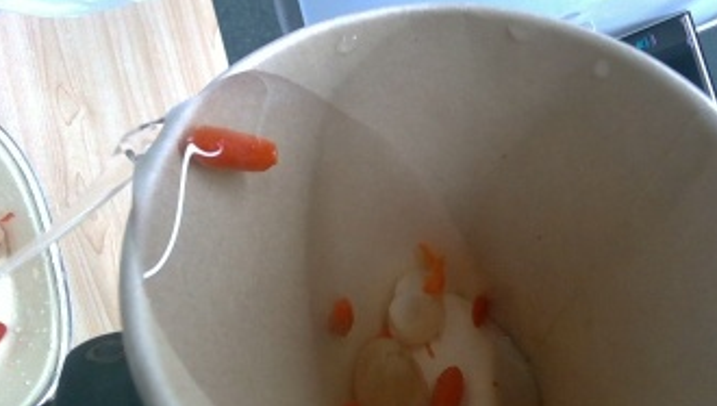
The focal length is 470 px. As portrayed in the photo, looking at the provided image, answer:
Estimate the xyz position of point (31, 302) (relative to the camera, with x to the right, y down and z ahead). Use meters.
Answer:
(-0.139, 0.043, 0.204)

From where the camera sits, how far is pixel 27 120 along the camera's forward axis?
13.25 inches

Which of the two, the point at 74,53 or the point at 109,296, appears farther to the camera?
the point at 74,53

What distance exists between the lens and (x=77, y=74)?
14.86 inches

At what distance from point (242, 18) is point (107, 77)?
1.237m

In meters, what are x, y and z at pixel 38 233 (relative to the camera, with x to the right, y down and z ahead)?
(-0.137, 0.013, 0.207)

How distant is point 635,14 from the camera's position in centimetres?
130.0

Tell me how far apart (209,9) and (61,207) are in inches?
11.26

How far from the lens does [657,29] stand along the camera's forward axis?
1374 mm

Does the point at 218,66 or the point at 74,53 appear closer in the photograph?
the point at 74,53

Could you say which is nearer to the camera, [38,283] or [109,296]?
[38,283]

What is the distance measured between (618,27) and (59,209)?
5.006 ft

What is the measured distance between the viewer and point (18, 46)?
347 mm

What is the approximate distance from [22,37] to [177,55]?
0.444ft

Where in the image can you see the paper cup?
(592, 181)

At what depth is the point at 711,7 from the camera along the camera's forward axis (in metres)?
1.405

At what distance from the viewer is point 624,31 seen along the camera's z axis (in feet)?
4.663

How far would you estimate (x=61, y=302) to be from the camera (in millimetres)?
201
